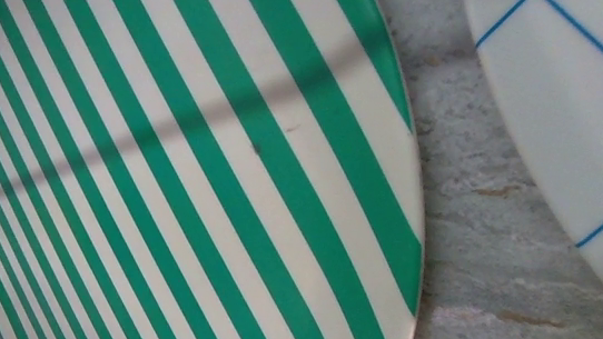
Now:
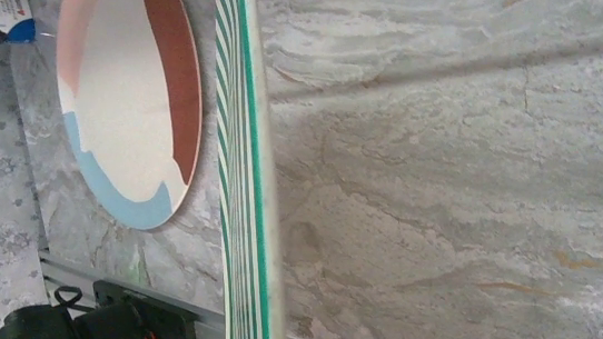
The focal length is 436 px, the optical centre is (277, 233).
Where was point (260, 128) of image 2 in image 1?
moved
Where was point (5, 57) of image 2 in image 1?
out of view
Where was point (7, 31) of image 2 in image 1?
out of view
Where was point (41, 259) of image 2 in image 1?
out of view
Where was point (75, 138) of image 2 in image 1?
out of view
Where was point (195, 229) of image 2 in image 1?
out of view
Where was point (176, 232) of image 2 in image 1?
out of view
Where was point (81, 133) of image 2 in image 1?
out of view
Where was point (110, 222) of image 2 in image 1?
out of view
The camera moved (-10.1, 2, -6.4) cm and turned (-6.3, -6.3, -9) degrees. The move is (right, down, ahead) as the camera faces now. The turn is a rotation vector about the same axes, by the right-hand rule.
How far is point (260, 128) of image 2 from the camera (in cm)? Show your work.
Same point in image 1: it moved, so can't triangulate
Estimated depth: about 6.4 cm
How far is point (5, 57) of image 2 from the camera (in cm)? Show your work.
Same point in image 1: out of view, so can't triangulate
Estimated depth: about 63.4 cm
